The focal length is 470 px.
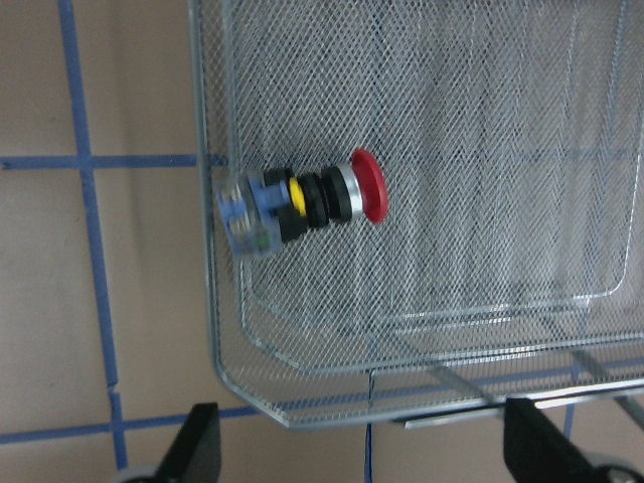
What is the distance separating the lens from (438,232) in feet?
1.302

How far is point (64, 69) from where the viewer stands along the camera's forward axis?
1.138 ft

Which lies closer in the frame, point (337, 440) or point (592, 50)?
point (592, 50)

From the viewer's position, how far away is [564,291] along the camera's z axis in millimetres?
434

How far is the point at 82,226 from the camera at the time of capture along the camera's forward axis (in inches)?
14.81

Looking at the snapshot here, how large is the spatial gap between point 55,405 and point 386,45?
0.407m

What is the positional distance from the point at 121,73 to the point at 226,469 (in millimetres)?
370

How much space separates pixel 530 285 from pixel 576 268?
4.7 cm

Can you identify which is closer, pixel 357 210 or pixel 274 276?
pixel 357 210

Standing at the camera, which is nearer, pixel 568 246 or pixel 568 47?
pixel 568 47

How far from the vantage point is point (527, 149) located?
0.397m

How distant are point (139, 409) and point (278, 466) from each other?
5.85 inches

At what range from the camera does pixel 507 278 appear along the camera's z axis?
42.0 centimetres

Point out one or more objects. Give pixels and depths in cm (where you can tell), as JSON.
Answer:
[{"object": "wire-mesh shelf", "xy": [503, 132]}, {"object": "button", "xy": [303, 207], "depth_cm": 33.8}]

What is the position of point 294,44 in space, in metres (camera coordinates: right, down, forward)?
(-0.023, -0.149, 0.354)

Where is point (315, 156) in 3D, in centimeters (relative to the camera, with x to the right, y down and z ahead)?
(-0.7, -6.7, 36.9)

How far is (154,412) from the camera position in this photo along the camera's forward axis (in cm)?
42.8

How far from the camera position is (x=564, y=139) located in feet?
1.315
